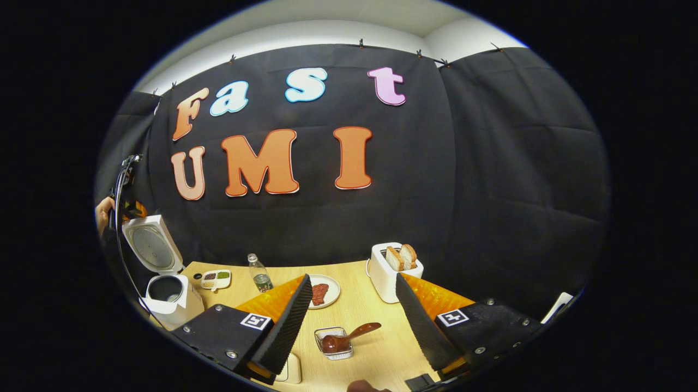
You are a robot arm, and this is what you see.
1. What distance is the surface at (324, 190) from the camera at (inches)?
The camera is 31 inches from the surface at (324, 190).
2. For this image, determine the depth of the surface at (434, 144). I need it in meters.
Maybe 0.83 meters.
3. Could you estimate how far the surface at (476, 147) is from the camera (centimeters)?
71 centimeters.
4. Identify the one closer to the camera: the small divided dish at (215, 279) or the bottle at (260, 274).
The closer one is the bottle.
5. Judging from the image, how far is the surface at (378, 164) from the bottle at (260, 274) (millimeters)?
Around 706 millimeters, point to point.
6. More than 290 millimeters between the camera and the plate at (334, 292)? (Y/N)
Y.
